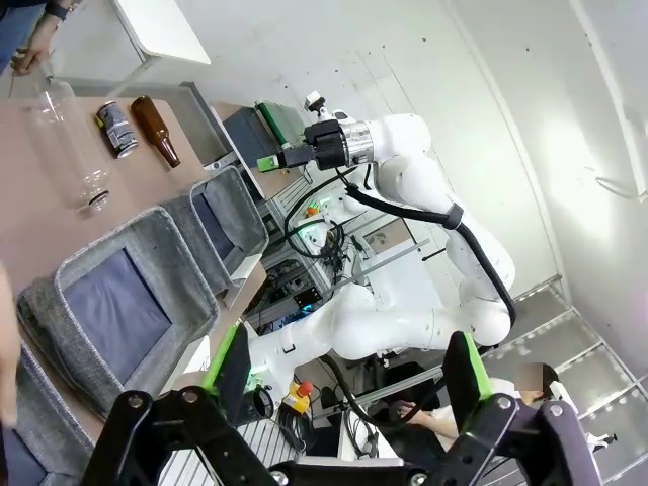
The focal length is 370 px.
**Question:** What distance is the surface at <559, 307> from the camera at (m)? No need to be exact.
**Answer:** around 3.2 meters

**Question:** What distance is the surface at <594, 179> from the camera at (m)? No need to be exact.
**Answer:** around 2.0 meters

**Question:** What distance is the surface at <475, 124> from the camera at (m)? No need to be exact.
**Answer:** around 3.1 meters

